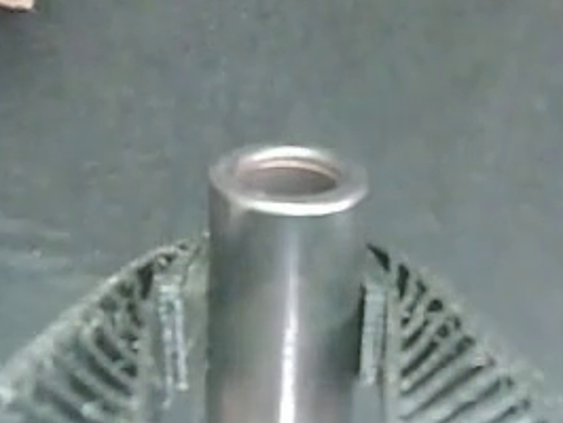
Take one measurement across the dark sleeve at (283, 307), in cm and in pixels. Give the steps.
Physical span ≈ 1.9 cm
Edge pixels: (209, 305), (361, 310)
Span in pixels = √((361 − 209)² + (310 − 305)²) = 152 px
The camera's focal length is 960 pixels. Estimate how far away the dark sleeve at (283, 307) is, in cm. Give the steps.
Depth = focal length × physical span / span in pixels = 960 × 1.9 / 152 = 12.0 cm
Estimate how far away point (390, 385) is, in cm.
10.0
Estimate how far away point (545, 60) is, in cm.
25.8
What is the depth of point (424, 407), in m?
0.097
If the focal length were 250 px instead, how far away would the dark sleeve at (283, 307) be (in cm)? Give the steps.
Depth = focal length × physical span / span in pixels = 250 × 1.9 / 152 = 3.1 cm
